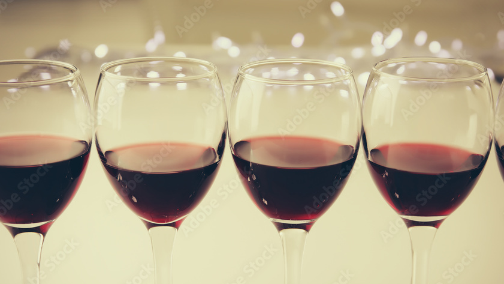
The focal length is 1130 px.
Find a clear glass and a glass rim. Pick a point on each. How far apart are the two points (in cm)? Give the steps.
Clear glass: at (162, 184), depth ≈ 59.6 cm
Glass rim: at (163, 58), depth ≈ 63.5 cm
Difference across the image ≈ 7.1 cm
Depth difference = 63.5 − 59.6 = 3.9 cm
Total distance = √(difference across the image² + depth difference²) = √(7.1² + 3.9²) = 8.1 cm
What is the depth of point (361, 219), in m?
0.800
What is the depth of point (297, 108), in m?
0.593
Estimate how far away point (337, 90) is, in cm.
59.3
